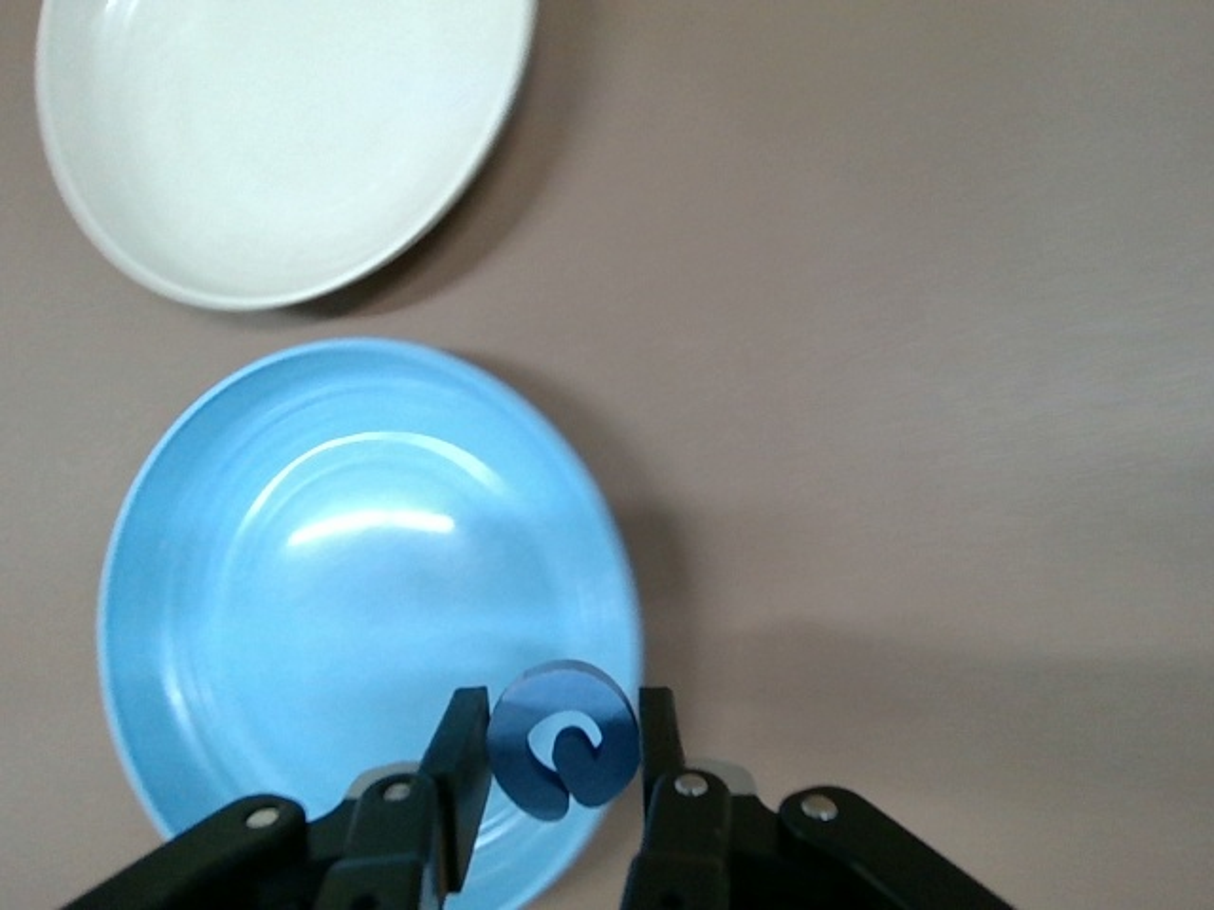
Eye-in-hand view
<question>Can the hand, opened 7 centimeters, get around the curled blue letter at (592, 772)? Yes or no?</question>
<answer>yes</answer>
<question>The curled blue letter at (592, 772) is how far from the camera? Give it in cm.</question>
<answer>Close to 14.8 centimeters.</answer>
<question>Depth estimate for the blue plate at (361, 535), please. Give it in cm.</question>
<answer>Its depth is about 26.7 centimeters.</answer>
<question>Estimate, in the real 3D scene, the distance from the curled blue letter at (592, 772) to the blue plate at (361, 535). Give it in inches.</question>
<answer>6.0 inches</answer>
